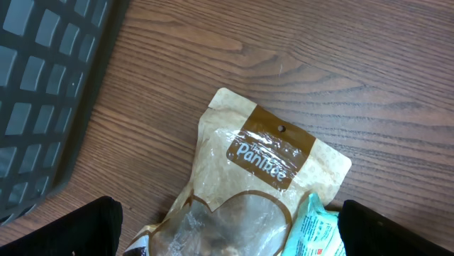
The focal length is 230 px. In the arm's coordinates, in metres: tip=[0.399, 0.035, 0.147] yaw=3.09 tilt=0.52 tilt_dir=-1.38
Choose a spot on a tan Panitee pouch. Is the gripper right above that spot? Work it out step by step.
Tan Panitee pouch: at (264, 163)
Spot straight below the gripper: (244, 169)
Offset right in the image ≈ 0.019 m
Offset up in the image ≈ 0.006 m
Image right, in the arm's axes = (cos(yaw), sin(yaw)) = (cos(3.09), sin(3.09)) = (-0.999, 0.052)
Image up, in the arm's axes = (-sin(yaw), cos(yaw)) = (-0.052, -0.999)
Move = offset right × image right + offset up × image up = 0.019 × (-0.999, 0.052) + 0.006 × (-0.052, -0.999) = (-0.019, -0.005) m
Target = tip + move = (0.399, 0.035) + (-0.019, -0.005) = (0.380, 0.030) m
Distance to move = √((-0.019)² + (-0.005)²) = 0.01965 m
Lined up (within 0.02 m)? 0.01965 < 0.02, so yes
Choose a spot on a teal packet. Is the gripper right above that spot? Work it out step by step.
Teal packet: at (314, 239)
Spot straight below the gripper: (244, 169)
Offset right in the image ≈ 0.064 m
Offset up in the image ≈ -0.060 m
Image right, in the arm's axes = (cos(yaw), sin(yaw)) = (cos(3.09), sin(3.09)) = (-0.999, 0.052)
Image up, in the arm's axes = (-sin(yaw), cos(yaw)) = (-0.052, -0.999)
Move = offset right × image right + offset up × image up = 0.064 × (-0.999, 0.052) + (-0.060) × (-0.052, -0.999) = (-0.061, 0.063) m
Target = tip + move = (0.399, 0.035) + (-0.061, 0.063) = (0.338, 0.098) m
Distance to move = √((-0.061)² + 0.063²) = 0.088 m
Lined up (within 0.02 m)? 0.088 ≥ 0.02, so no
